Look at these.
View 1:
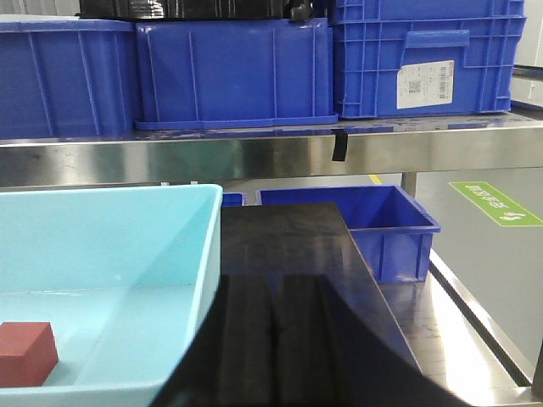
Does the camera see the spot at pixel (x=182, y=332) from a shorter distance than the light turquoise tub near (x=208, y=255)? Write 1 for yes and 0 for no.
0

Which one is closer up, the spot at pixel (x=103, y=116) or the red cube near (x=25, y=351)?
the red cube near (x=25, y=351)

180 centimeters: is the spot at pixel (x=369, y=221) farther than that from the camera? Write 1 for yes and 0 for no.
0

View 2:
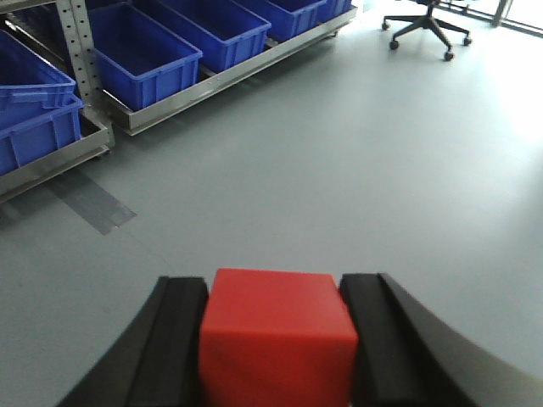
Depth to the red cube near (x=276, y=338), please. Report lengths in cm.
9.4 centimeters

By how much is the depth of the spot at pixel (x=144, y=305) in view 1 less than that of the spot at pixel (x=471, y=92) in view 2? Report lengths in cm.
204.0 centimeters

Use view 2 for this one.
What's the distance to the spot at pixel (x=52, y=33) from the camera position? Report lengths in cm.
176.7 centimeters

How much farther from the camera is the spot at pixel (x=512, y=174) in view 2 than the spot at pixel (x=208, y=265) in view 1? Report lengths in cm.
156.8 centimeters

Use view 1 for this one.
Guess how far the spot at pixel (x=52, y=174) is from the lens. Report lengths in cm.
58.1 centimeters

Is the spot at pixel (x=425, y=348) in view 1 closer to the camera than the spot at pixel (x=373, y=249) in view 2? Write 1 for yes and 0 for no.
1

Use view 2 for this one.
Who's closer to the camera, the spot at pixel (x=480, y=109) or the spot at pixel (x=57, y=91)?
the spot at pixel (x=57, y=91)

